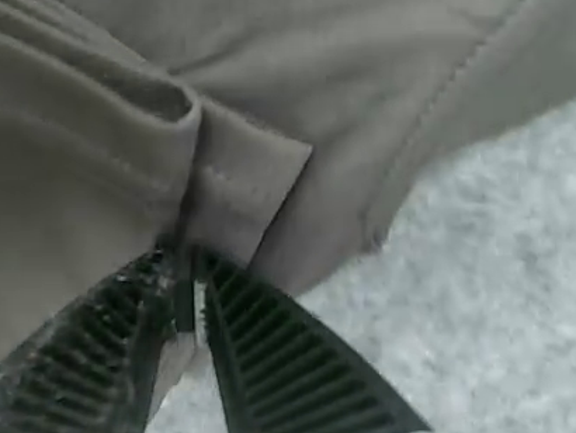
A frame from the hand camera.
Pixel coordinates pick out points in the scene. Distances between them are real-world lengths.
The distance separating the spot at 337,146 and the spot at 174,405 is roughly 0.087 meters.
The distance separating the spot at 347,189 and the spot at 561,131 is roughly 0.048 meters.
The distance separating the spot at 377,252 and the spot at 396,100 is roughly 0.041 meters.
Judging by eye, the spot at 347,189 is 0.134 meters from the camera.
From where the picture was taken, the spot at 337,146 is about 0.131 meters away.
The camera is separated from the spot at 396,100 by 0.125 meters.
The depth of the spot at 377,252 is 0.152 meters.
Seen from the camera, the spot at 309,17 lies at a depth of 0.119 meters.
